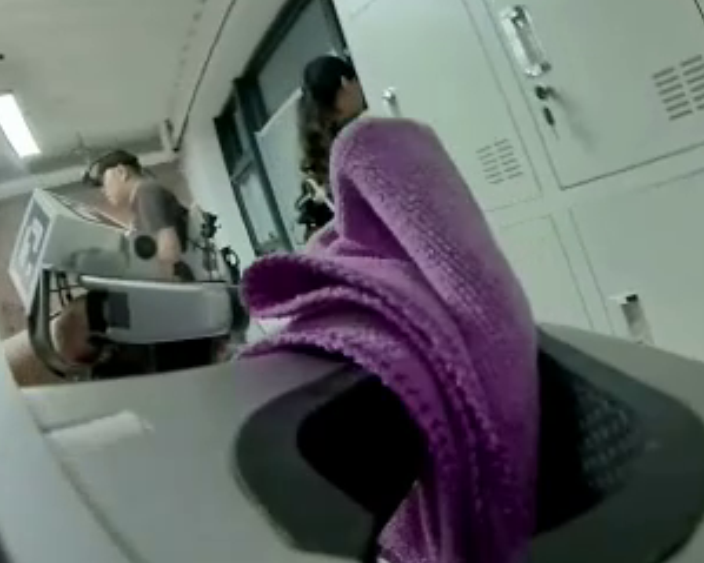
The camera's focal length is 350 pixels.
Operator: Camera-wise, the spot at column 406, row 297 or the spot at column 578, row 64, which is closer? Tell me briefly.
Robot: Going with the spot at column 406, row 297.
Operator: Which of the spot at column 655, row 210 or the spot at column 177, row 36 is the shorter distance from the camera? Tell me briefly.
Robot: The spot at column 655, row 210, it seems.
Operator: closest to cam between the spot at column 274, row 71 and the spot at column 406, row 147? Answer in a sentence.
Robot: The closer one is the spot at column 406, row 147.
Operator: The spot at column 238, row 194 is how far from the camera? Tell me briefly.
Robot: Maybe 163.4 inches.
